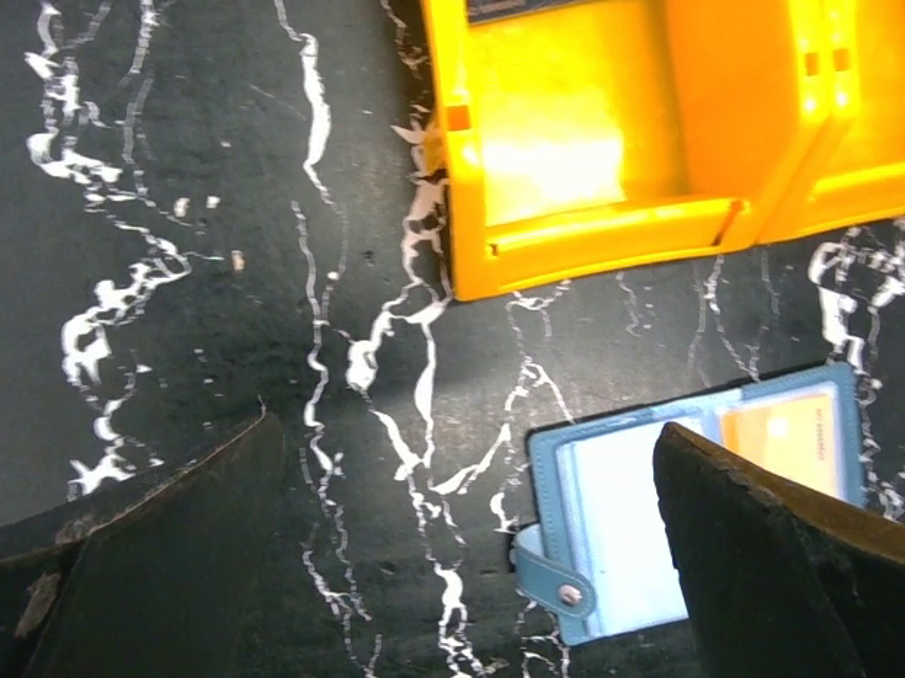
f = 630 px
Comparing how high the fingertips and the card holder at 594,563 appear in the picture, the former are higher.
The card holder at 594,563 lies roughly 16.1 centimetres from the fingertips.
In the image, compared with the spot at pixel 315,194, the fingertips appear lower.
